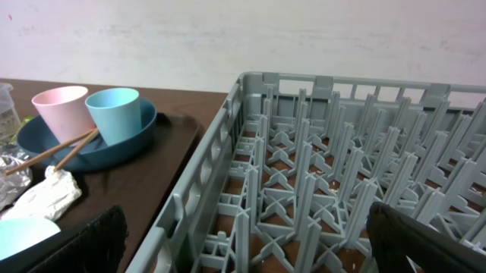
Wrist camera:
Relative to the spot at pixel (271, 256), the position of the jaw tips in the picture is higher.
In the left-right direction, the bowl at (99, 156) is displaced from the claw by 7.8 inches left.
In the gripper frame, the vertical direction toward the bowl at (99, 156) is down.
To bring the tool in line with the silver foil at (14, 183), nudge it left.
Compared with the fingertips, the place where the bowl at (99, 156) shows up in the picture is higher.
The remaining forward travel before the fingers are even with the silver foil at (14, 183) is 7.5 inches.
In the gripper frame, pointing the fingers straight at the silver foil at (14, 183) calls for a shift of 11.7 inches left and 4.6 inches down.
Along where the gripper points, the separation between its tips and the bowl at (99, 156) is 8.7 inches.
